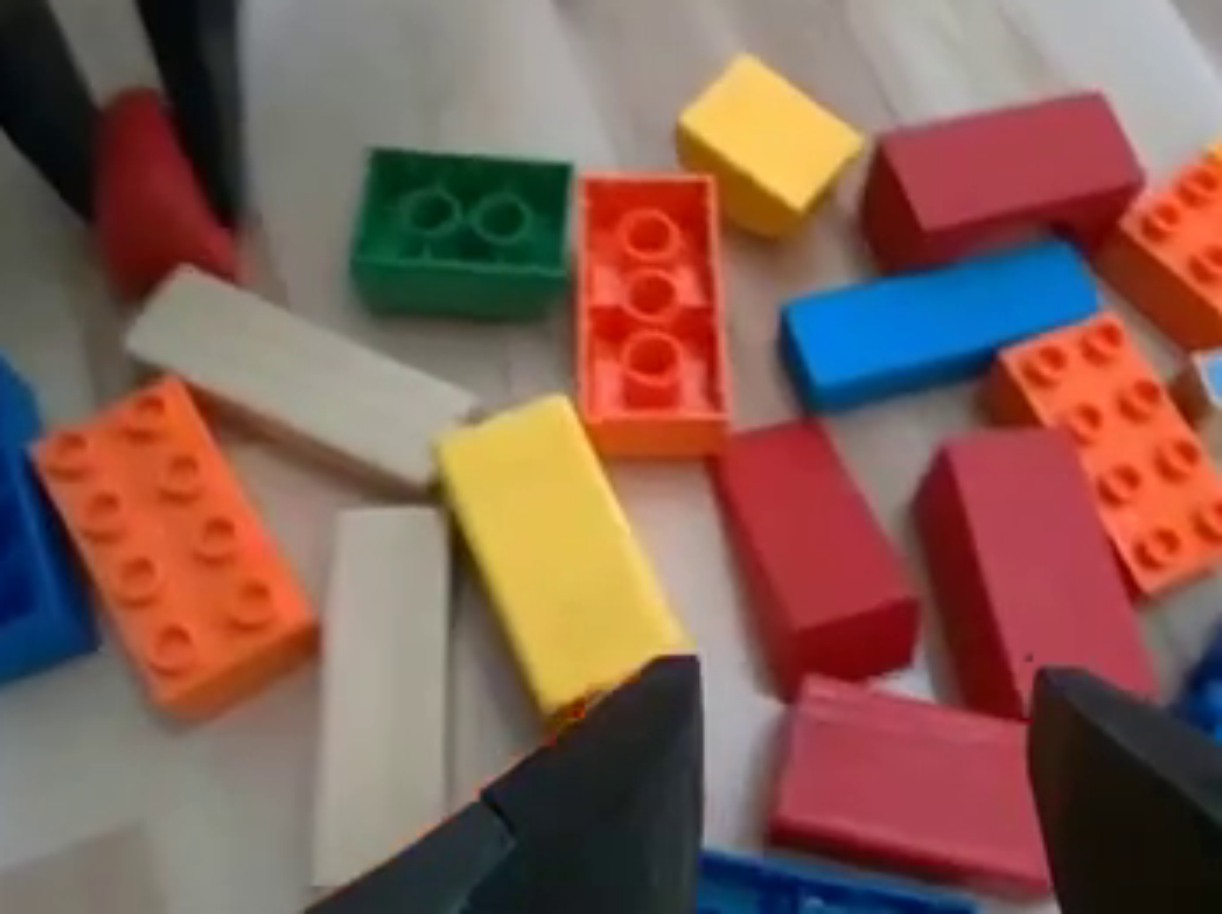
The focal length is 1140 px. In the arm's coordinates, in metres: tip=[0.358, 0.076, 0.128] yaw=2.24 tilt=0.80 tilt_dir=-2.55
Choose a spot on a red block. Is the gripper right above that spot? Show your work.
Red block: at (162, 187)
Spot straight below the gripper: (786, 869)
Offset right in the picture: about -0.136 m
Offset up in the picture: about 0.138 m
Picture right, in the arm's axes = (cos(yaw), sin(yaw)) = (cos(2.24), sin(2.24)) = (-0.620, 0.784)
Picture up, in the arm's axes = (-sin(yaw), cos(yaw)) = (-0.784, -0.620)
Move = offset right * picture right + offset up * picture up = -0.136 * (-0.620, 0.784) + 0.138 * (-0.784, -0.620) = (-0.024, -0.192) m
Goal = tip + move = (0.358, 0.076) + (-0.024, -0.192) = (0.334, -0.116) m
Length of the move = sqrt((-0.024)^2 + (-0.192)^2) = 0.193 m
Lined up (within 0.02 m)? 0.193 >= 0.02, so no
